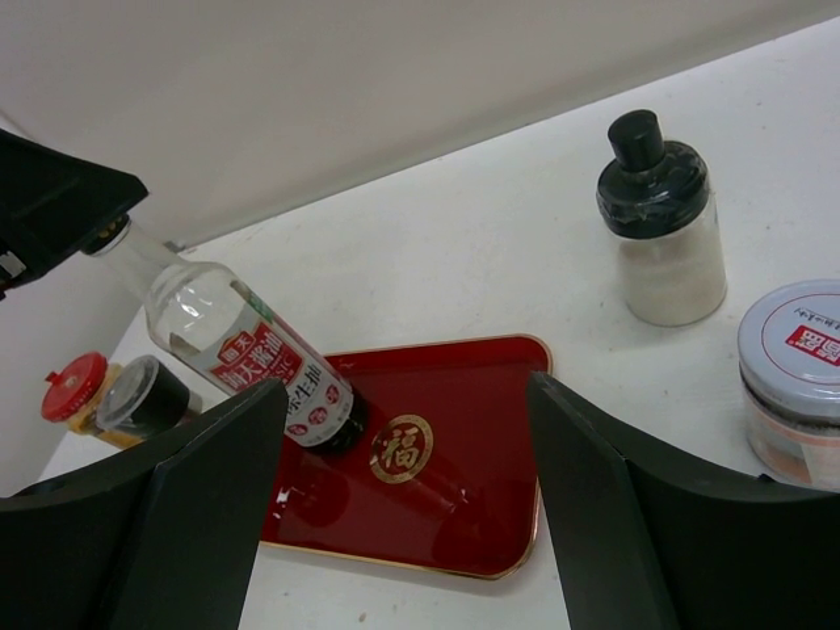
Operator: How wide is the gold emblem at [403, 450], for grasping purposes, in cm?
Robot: 5.6 cm
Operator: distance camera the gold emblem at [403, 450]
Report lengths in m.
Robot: 0.390 m
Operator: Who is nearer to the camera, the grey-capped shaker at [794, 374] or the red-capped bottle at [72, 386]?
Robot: the grey-capped shaker
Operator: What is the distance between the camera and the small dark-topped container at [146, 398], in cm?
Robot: 37.0 cm
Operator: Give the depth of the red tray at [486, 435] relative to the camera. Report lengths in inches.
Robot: 14.3 in
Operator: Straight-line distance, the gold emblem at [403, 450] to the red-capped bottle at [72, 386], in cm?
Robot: 28.3 cm
